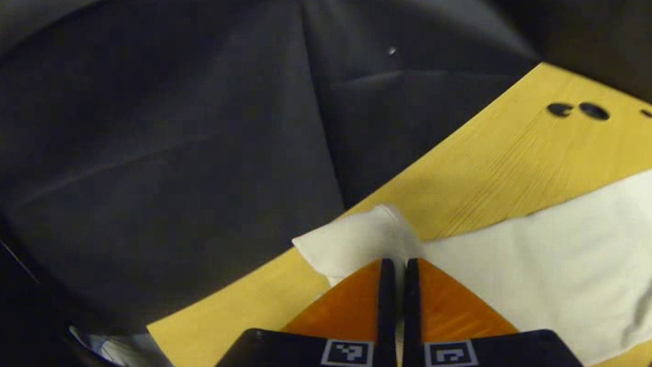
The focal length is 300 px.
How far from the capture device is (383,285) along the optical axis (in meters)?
0.12

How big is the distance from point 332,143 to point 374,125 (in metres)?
0.10

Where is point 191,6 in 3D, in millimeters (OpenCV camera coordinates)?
(-236, -288, 355)

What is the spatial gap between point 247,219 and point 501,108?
54.0 cm

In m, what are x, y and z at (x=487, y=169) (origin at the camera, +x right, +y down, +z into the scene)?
(0.161, -0.012, 0.266)

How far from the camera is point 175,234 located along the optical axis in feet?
1.89

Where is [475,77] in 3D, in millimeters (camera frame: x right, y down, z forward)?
(284, -231, 482)

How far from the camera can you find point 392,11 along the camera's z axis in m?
0.43

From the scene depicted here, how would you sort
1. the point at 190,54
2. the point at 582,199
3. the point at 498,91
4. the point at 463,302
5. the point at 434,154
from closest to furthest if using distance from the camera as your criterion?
the point at 463,302
the point at 582,199
the point at 434,154
the point at 190,54
the point at 498,91

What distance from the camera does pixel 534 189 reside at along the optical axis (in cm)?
23.2

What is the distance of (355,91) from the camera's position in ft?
1.80

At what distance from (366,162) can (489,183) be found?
0.41 m

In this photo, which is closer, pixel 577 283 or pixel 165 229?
pixel 577 283

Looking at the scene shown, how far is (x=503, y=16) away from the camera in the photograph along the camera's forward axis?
0.37 m

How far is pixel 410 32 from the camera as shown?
45.9 centimetres

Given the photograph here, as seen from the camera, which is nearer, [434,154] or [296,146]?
[434,154]

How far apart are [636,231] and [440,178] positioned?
21.4 centimetres

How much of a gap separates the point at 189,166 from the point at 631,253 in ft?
2.12

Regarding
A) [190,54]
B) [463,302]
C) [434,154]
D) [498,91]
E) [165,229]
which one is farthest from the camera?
[165,229]

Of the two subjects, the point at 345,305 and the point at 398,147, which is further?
the point at 398,147

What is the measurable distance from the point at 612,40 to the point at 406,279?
1.683 ft

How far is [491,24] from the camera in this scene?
15.42 inches

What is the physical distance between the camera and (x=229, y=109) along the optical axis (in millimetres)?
496
